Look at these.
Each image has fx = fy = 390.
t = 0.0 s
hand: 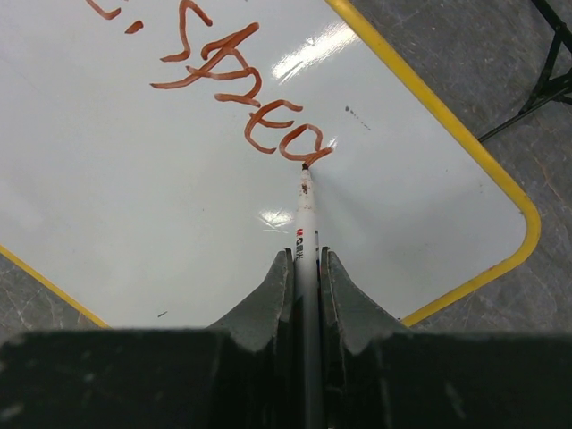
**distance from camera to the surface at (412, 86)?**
The depth of the surface at (412, 86) is 15.8 cm.

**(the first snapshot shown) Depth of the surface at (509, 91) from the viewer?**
The surface at (509, 91) sits 38.0 cm from the camera.

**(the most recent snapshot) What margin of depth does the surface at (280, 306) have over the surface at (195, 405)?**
The surface at (280, 306) sits deeper in the scene than the surface at (195, 405), by 5.7 cm.

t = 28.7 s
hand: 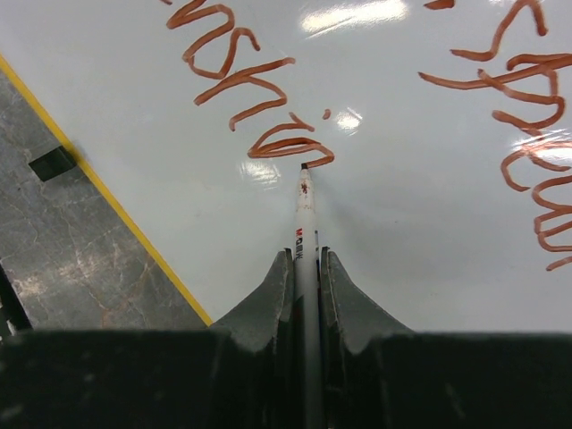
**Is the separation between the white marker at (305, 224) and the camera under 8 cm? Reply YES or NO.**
NO

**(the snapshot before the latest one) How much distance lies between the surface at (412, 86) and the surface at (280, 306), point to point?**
Taking depth into account, the surface at (412, 86) and the surface at (280, 306) are 11.5 cm apart.

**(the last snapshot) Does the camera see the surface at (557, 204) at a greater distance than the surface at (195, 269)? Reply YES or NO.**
NO

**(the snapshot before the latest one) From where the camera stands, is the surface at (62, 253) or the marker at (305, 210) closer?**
Between the surface at (62, 253) and the marker at (305, 210), the one closer to the camera is the marker at (305, 210).

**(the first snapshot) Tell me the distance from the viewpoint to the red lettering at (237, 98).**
The scene depth at the red lettering at (237, 98) is 18.2 cm.

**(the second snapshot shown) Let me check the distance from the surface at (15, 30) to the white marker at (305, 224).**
The distance of the surface at (15, 30) from the white marker at (305, 224) is about 17.8 cm.

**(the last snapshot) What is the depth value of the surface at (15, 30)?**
Relative to the camera, the surface at (15, 30) sits at a depth of 20.2 cm.

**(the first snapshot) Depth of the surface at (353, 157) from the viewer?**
The depth of the surface at (353, 157) is 17.9 cm.

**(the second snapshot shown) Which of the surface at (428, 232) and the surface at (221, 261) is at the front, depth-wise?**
Of the surface at (428, 232) and the surface at (221, 261), the camera is closer to the surface at (428, 232).

